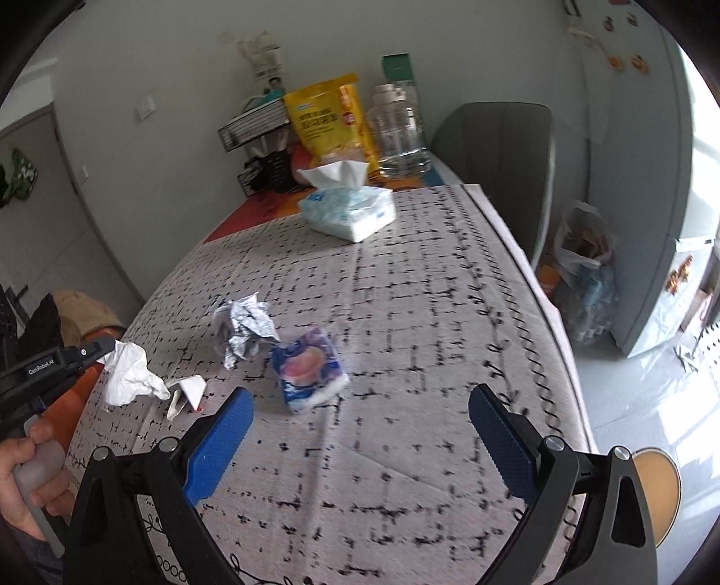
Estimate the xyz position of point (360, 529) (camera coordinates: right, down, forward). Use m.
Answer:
(0.000, 0.136, 0.130)

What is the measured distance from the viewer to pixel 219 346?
0.249 m

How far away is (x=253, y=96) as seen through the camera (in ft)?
2.238

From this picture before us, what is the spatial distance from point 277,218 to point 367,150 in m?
0.288

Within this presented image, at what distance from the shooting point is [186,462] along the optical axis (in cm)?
6.0

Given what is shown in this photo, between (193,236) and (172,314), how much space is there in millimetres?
933

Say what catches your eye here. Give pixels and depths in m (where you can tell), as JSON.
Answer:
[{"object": "grey chair", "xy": [500, 140], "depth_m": 0.642}, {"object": "yellow snack bag", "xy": [331, 122], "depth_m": 0.573}, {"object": "blue snack packet", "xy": [308, 371], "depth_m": 0.214}, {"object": "tissue pack", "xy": [349, 212], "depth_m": 0.362}, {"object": "wire rack", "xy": [254, 128]}, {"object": "crumpled grey foil ball", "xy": [245, 329], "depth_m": 0.237}]

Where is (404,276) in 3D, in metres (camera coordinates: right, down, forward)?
(0.049, -0.036, 0.303)

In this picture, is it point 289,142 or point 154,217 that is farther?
point 154,217

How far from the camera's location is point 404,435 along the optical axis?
0.174m

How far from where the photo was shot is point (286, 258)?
408 millimetres

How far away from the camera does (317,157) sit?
0.629 metres

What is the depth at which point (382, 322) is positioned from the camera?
26.0 centimetres

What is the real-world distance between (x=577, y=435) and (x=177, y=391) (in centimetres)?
35.7

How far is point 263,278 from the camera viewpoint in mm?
382

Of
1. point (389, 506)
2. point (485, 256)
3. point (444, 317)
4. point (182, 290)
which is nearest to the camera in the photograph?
point (389, 506)

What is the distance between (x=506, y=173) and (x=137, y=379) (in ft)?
2.960

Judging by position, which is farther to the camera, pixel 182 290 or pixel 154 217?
pixel 154 217
